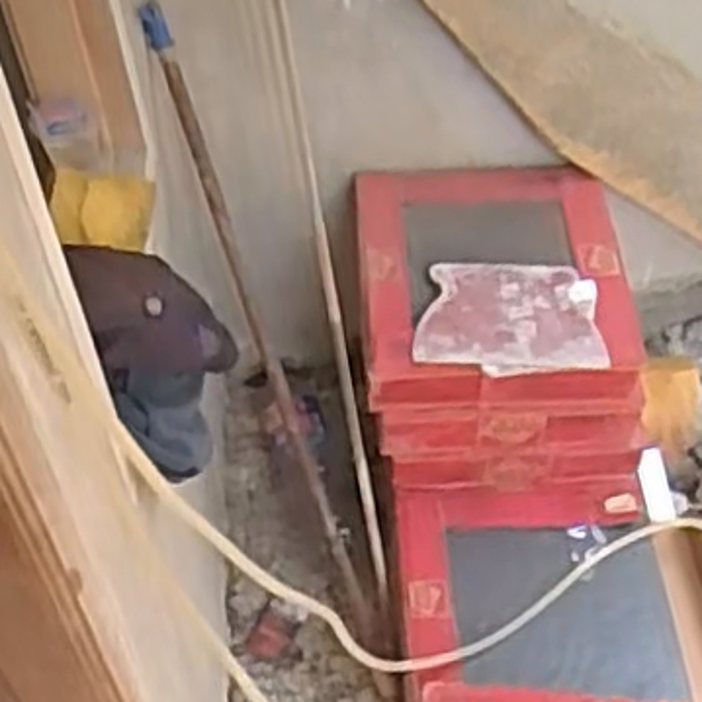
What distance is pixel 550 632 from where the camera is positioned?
141.5cm

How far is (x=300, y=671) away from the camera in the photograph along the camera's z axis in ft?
5.09

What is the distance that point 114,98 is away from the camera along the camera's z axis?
3.931 ft

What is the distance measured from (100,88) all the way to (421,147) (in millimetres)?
454

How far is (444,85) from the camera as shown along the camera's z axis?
1.41 m

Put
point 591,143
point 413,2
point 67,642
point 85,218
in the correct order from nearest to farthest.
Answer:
point 67,642
point 85,218
point 413,2
point 591,143

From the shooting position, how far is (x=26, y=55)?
3.687 ft

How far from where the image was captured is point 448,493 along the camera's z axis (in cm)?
151.9

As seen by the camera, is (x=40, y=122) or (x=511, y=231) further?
(x=511, y=231)

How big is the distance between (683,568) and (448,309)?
0.43 meters

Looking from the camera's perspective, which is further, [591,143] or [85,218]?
[591,143]

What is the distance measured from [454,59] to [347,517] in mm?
597

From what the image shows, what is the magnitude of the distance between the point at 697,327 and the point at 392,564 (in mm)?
611

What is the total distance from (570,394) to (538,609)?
24.8cm

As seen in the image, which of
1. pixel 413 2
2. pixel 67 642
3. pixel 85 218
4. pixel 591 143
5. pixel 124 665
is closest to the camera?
pixel 67 642

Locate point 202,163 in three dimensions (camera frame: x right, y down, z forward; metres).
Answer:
(-0.166, -0.210, 1.351)

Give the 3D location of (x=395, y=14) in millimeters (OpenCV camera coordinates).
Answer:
(50, -373, 1342)

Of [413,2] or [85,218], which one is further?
[413,2]

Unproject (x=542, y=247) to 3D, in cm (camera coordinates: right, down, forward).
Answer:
(22.8, -12.5, 148.3)

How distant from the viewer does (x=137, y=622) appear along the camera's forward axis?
958 millimetres

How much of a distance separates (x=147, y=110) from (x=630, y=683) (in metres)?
0.82

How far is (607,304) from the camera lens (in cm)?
143.5

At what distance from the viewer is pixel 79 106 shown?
1.17 metres
